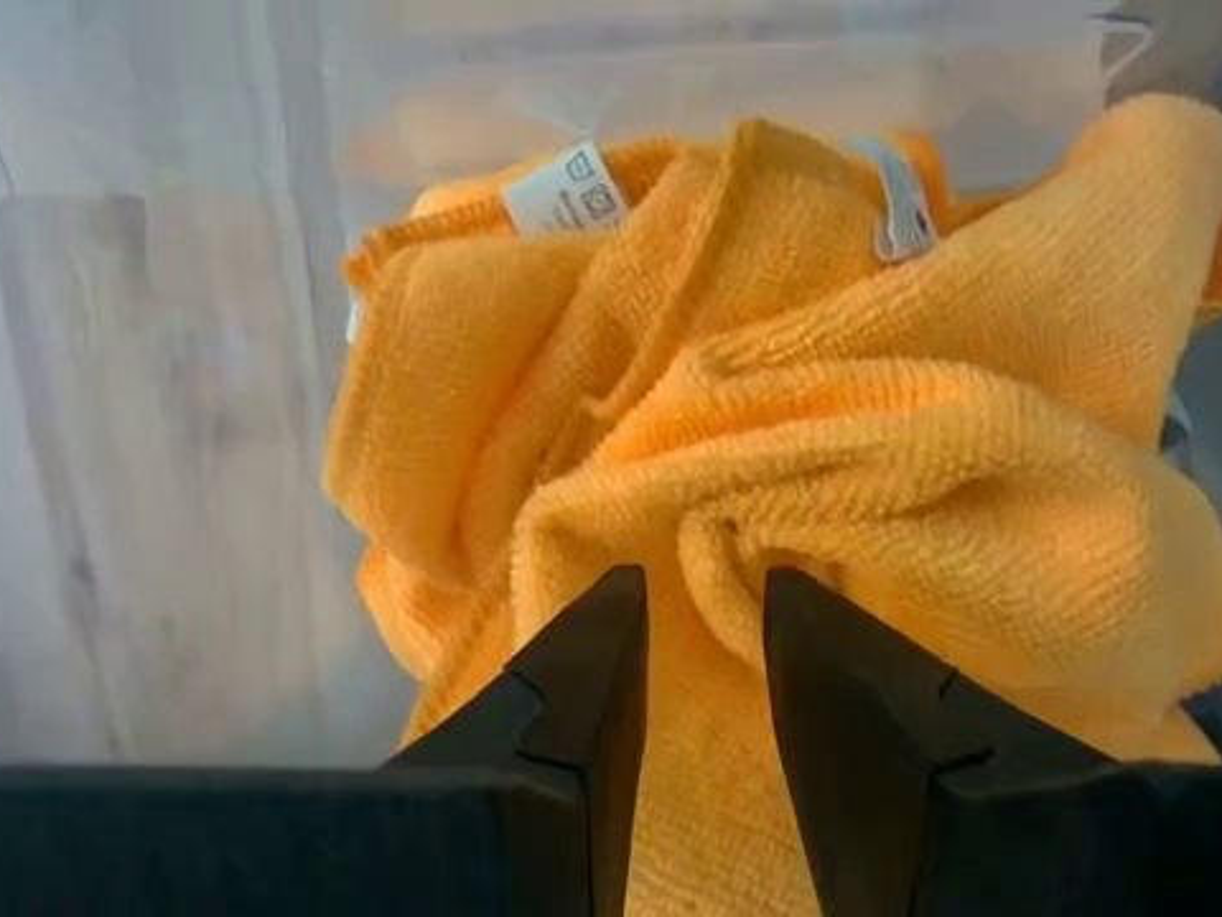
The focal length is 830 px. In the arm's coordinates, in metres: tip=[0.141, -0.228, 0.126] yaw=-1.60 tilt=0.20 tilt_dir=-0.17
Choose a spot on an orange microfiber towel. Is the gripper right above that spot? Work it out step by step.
Orange microfiber towel: pixel (688, 396)
Spot straight below the gripper: (716, 609)
Offset right in the picture ≈ -0.003 m
Offset up in the picture ≈ 0.028 m
Picture right, in the arm's axes = (cos(yaw), sin(yaw)) = (cos(-1.60), sin(-1.60)) = (-0.029, -1.000)
Picture up, in the arm's axes = (-sin(yaw), cos(yaw)) = (1.000, -0.029)
Move = offset right × picture right + offset up × picture up = -0.003 × (-0.029, -1.000) + 0.028 × (1.000, -0.029) = (0.028, 0.002) m
Target = tip + move = (0.141, -0.228) + (0.028, 0.002) = (0.169, -0.226) m
Length of the move = √(0.028² + 0.002²) = 0.028 m
Lined up (within 0.02 m)? 0.028 ≥ 0.02, so no
